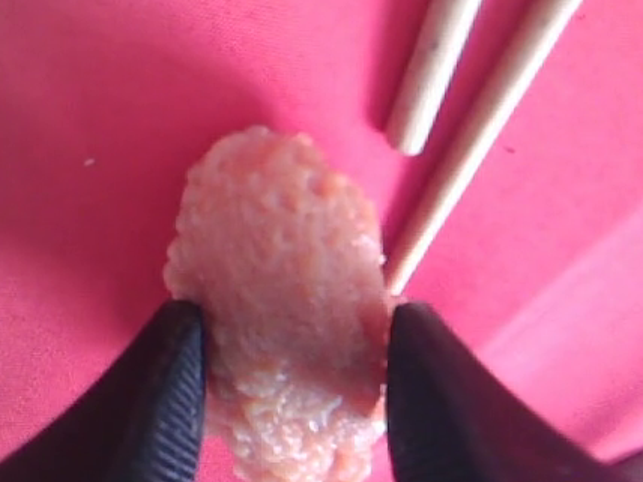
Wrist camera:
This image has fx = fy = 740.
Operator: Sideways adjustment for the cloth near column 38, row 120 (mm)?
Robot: 38 millimeters to the left
